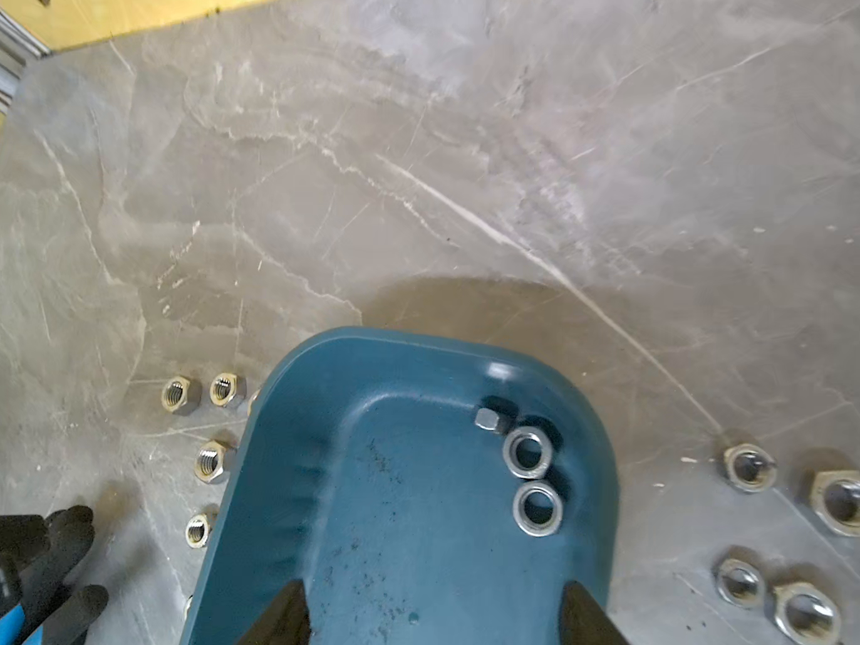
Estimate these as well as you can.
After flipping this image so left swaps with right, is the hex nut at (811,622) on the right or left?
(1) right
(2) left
(2) left
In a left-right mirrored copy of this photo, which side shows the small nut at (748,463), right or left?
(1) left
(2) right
(1) left
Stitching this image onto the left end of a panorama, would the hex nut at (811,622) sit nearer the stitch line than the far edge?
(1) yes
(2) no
(1) yes
